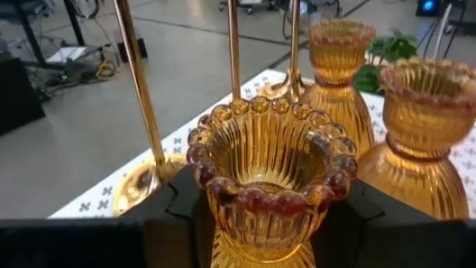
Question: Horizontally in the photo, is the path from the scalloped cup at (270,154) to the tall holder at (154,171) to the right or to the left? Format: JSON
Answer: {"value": "left"}

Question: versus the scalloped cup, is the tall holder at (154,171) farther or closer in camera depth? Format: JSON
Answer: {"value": "farther"}

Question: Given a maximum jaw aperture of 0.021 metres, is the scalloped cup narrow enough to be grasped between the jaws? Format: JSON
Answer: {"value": false}

